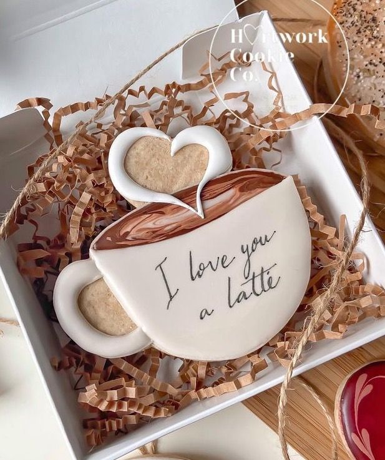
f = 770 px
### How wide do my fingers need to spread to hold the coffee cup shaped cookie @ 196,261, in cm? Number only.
10.1

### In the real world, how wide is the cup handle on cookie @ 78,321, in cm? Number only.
2.5

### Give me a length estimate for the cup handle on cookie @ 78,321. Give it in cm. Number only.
3.8

